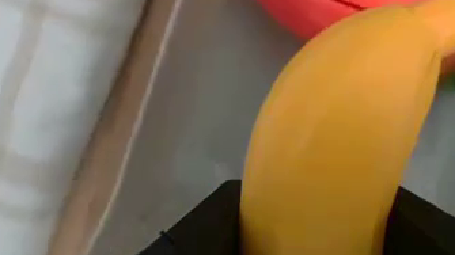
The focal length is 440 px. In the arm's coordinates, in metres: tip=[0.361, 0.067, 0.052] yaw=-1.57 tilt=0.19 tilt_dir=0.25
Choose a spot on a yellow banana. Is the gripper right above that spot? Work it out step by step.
Yellow banana: pixel (348, 102)
Going straight down, the gripper lands at: (306, 196)
Error right in the image ≈ 0.005 m
Error up in the image ≈ 0.028 m
Image right, in the arm's axes = (cos(yaw), sin(yaw)) = (cos(-1.57), sin(-1.57)) = (0.001, -1.000)
Image up, in the arm's axes = (-sin(yaw), cos(yaw)) = (1.000, 0.001)
Move = error right * image right + error up * image up = 0.005 * (0.001, -1.000) + 0.028 * (1.000, 0.001) = (0.028, -0.005) m
New position = tip + move = (0.361, 0.067) + (0.028, -0.005) = (0.389, 0.062) m
Length of the move = sqrt(0.028^2 + (-0.005)^2) = 0.028 m
Lined up (within 0.02 m)? 0.028 >= 0.02, so no
